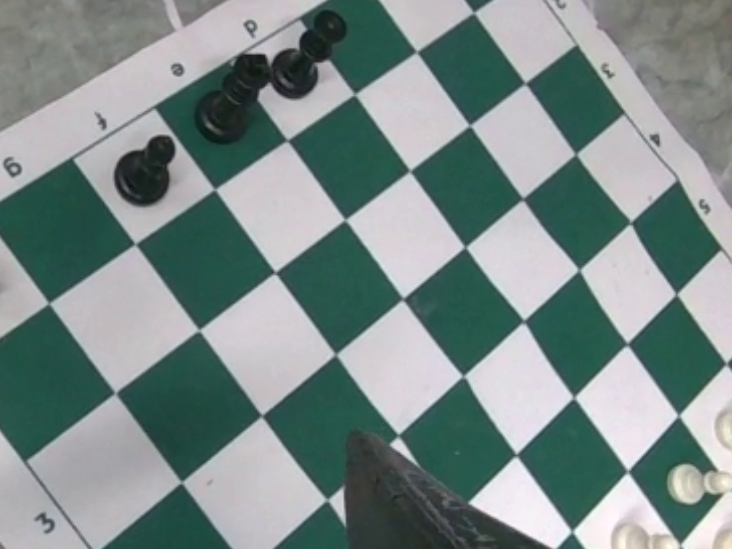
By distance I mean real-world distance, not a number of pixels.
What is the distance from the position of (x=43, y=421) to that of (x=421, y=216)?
0.544 ft

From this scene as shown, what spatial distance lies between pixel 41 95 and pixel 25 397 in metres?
0.107

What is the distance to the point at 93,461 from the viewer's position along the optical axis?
0.879ft

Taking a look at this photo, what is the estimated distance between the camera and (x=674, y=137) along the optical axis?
1.392 ft

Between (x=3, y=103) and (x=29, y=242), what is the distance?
1.99 inches

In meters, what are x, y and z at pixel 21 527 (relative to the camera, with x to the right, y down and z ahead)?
(-0.107, 0.079, 0.252)

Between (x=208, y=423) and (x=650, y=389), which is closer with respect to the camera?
(x=208, y=423)

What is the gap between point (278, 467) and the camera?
0.297 metres

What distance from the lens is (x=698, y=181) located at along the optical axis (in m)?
0.424

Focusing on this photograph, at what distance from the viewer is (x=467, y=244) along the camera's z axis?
358 mm

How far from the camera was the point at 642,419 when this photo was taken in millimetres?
375

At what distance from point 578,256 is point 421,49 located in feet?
0.349

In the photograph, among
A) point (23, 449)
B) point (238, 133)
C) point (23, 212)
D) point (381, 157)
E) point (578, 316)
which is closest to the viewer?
point (23, 449)

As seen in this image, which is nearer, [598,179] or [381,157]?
[381,157]

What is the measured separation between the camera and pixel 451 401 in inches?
13.20

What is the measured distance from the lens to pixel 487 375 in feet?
1.135

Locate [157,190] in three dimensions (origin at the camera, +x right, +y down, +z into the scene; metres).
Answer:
(-0.072, -0.029, 0.297)

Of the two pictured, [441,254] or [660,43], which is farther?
[660,43]

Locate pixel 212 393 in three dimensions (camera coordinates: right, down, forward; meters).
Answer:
(-0.053, 0.041, 0.293)

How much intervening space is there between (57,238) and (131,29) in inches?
3.42

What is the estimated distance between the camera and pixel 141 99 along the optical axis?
30.9cm

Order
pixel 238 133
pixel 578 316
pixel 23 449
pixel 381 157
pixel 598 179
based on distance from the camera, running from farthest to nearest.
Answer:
pixel 598 179, pixel 578 316, pixel 381 157, pixel 238 133, pixel 23 449

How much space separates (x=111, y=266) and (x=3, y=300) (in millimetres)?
39
